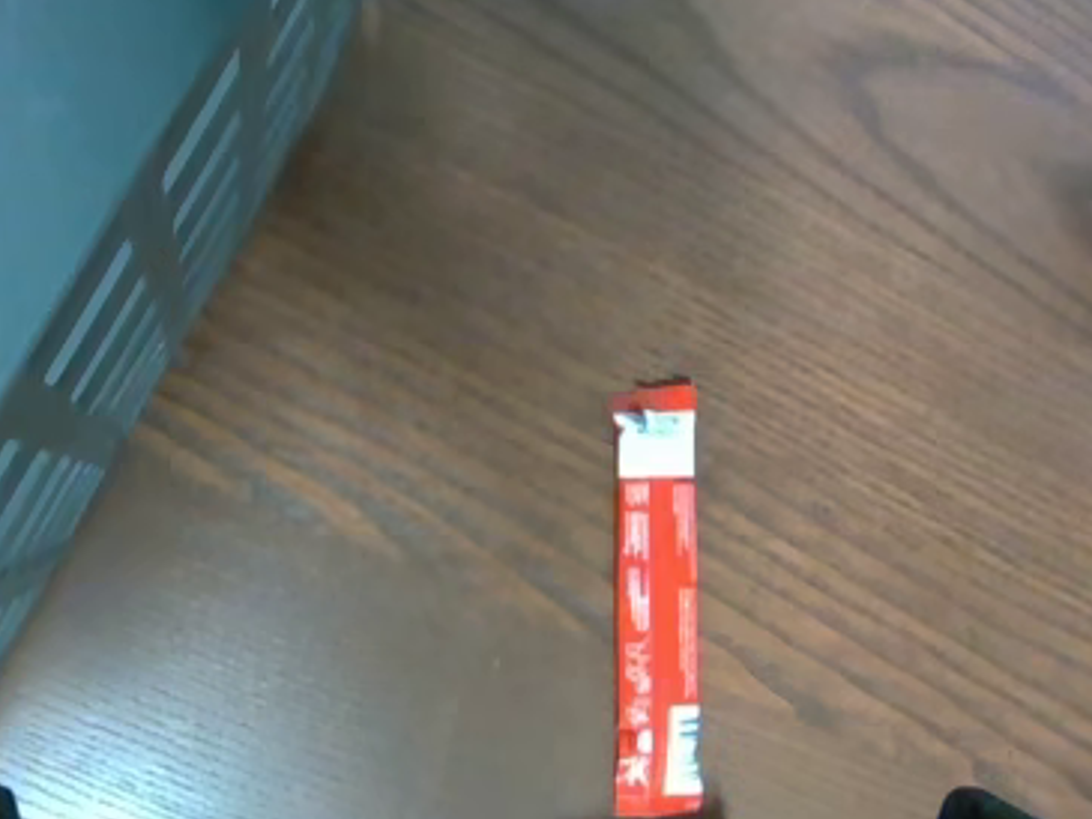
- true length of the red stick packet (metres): 0.16
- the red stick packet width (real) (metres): 0.03
